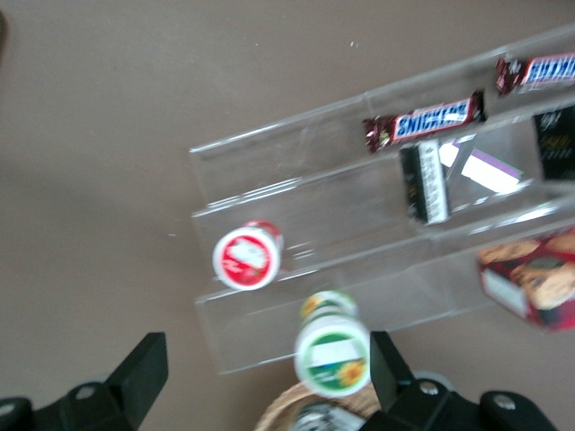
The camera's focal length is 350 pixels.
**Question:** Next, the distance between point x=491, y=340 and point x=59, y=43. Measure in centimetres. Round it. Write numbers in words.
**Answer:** seventy-one centimetres

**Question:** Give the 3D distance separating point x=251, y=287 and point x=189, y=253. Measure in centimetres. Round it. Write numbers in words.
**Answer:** twenty centimetres

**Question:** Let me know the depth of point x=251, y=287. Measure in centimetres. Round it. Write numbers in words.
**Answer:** thirty centimetres

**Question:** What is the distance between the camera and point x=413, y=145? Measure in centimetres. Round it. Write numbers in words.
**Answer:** thirty-one centimetres

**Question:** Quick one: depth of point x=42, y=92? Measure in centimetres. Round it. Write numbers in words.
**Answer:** forty-six centimetres

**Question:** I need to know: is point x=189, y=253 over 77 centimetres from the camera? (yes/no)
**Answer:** no

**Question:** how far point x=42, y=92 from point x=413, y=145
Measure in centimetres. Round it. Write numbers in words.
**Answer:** forty-eight centimetres

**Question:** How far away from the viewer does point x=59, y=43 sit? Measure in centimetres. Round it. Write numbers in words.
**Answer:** forty-six centimetres

